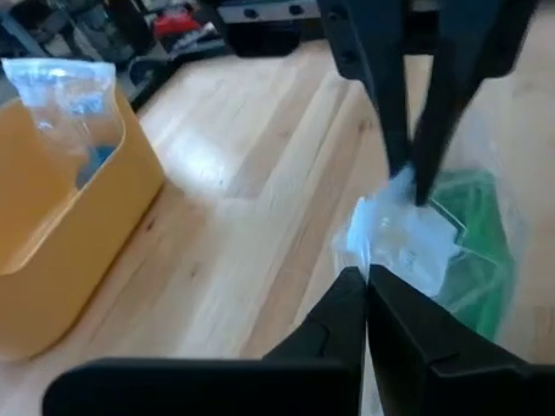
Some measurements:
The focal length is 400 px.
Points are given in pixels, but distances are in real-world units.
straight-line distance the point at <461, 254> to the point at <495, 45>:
7.5 cm
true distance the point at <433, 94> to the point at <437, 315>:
9.1 cm
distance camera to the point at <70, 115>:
43.8 cm
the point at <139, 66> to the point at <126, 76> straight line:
3.0 cm
